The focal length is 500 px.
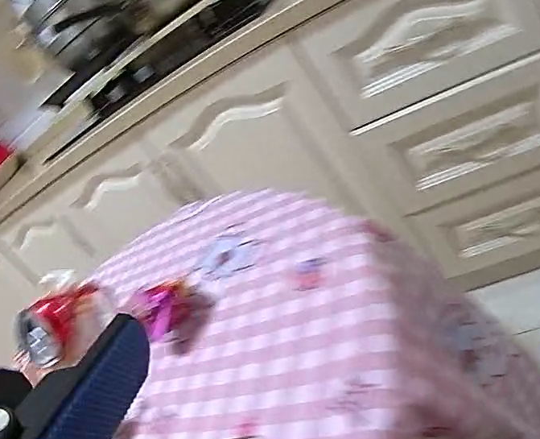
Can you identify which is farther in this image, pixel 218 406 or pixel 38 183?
pixel 38 183

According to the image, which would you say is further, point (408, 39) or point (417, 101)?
point (417, 101)

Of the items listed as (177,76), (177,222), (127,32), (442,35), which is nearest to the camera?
(177,222)

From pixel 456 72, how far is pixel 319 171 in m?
0.332

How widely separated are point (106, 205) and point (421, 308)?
40.07 inches

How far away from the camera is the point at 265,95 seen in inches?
35.02

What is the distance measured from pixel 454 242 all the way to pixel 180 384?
2.659 feet

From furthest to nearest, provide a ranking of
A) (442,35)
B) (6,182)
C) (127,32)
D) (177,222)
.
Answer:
(6,182) → (127,32) → (442,35) → (177,222)

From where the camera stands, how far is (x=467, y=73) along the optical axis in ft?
2.500

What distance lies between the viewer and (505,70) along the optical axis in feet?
2.418

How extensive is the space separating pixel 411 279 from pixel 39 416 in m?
0.292

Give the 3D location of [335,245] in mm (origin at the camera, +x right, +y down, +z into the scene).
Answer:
(47, 19, 359)

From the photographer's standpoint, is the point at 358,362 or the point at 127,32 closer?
the point at 358,362

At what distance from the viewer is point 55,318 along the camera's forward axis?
1.299ft

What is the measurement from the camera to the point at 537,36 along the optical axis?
681 mm

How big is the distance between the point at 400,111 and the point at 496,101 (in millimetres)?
172

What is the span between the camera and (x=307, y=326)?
1.031 ft

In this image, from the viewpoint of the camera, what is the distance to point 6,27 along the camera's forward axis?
1585 millimetres

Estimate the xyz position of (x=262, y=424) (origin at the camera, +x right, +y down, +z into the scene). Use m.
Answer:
(-0.007, 0.119, 0.273)

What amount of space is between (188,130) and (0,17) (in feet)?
3.856

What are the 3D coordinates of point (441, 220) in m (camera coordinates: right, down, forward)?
(0.352, 0.004, 0.985)

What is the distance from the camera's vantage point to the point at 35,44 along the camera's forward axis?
1.199 metres

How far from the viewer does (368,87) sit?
828 millimetres
